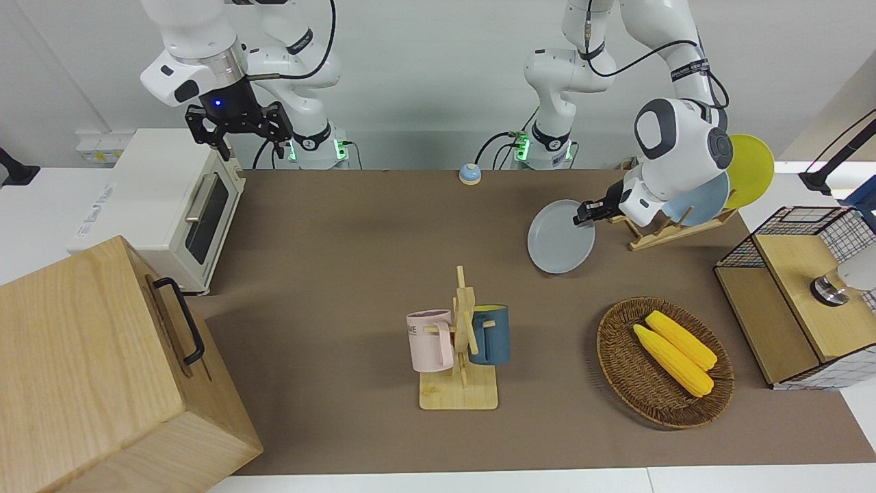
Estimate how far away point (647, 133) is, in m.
0.78
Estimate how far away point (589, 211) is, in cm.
90.8
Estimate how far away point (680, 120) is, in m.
0.74
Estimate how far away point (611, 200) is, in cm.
88.4
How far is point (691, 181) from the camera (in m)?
0.74
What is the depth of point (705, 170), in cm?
71.3
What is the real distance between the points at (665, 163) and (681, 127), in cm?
6.6
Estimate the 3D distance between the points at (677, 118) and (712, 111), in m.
0.10
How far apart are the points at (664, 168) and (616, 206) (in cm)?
13.7
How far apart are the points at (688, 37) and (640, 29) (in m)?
0.09
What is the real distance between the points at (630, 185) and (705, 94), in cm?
22.5
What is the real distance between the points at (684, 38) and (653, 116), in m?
0.18
